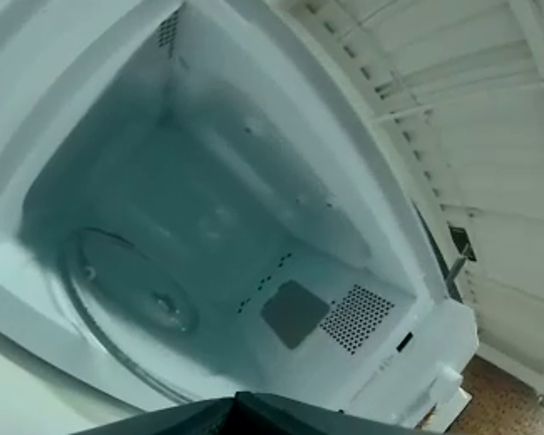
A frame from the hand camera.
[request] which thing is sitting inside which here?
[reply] the clear round plate is inside the microwave.
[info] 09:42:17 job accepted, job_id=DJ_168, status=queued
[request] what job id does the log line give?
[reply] DJ_168
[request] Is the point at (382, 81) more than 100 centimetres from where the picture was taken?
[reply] Yes
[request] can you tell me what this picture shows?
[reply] it's a tilted view into the white inside of what looks like an open microwave, with a clear round plate in it and dark gripper tips at the bottom edge.
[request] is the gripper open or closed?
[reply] looks closed
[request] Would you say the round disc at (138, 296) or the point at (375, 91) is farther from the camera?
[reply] The point at (375, 91)
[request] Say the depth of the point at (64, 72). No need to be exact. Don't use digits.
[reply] Eight centimetres
